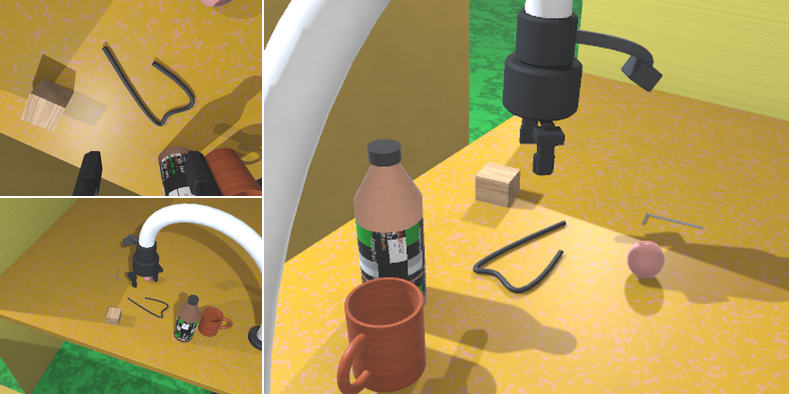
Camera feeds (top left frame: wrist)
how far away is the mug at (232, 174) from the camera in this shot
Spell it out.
ten inches
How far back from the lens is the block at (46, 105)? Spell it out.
eight inches
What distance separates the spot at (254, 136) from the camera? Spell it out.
eleven inches
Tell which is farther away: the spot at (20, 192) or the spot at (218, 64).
the spot at (20, 192)
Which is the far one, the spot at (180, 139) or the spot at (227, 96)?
the spot at (180, 139)
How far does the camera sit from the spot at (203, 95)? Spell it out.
nine inches
